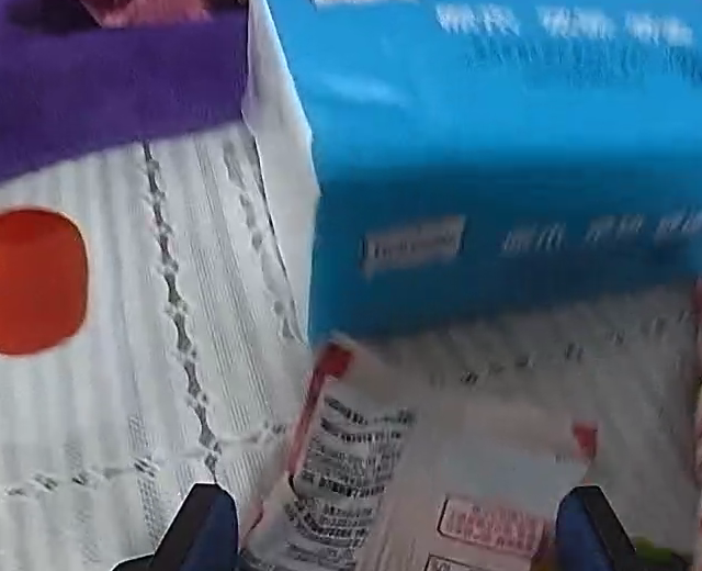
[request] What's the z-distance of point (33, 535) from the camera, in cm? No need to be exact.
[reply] 13 centimetres
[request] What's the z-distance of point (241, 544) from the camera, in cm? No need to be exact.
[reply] 13 centimetres
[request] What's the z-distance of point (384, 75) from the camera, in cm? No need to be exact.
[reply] 14 centimetres
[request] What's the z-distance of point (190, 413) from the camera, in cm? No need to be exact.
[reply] 15 centimetres
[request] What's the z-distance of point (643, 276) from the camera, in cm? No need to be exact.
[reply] 18 centimetres
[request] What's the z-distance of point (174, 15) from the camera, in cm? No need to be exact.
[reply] 23 centimetres
